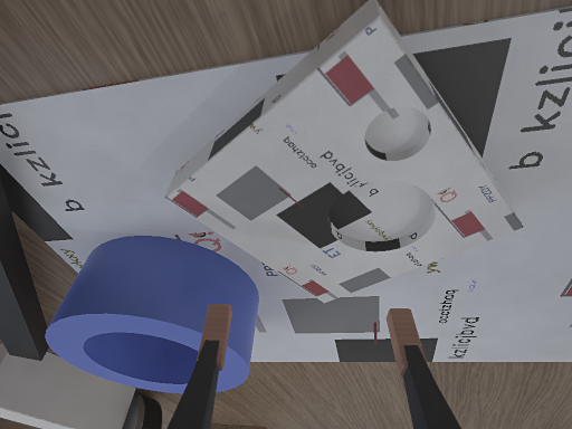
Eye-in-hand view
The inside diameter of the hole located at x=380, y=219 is 4.4 cm.
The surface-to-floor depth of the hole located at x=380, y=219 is 0.6 cm.
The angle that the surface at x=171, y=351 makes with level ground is 90°.
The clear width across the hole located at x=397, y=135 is 2.2 cm.
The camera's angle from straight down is 47°.
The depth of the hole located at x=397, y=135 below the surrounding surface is 0.4 cm.
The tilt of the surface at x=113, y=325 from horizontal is 0°.
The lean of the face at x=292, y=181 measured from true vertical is 90°.
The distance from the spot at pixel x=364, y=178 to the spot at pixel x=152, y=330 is 12.7 cm.
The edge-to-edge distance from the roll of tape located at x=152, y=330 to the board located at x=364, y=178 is 3.3 cm.
